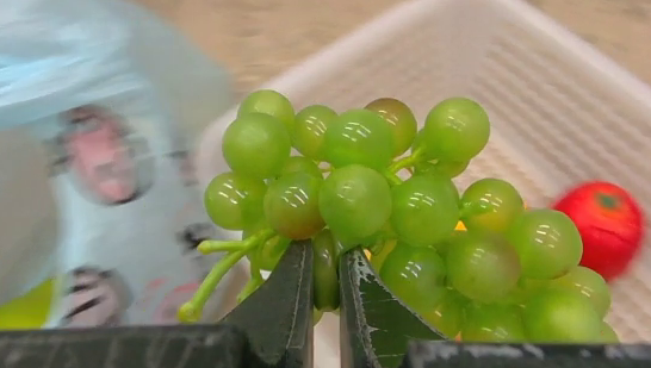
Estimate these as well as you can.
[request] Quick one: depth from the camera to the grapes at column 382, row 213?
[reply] 124 millimetres
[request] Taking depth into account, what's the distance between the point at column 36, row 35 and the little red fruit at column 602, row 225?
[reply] 331 millimetres
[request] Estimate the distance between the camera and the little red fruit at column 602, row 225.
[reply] 319 millimetres
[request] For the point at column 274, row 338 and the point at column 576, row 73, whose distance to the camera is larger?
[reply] the point at column 576, row 73
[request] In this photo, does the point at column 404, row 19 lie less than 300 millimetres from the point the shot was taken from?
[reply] no
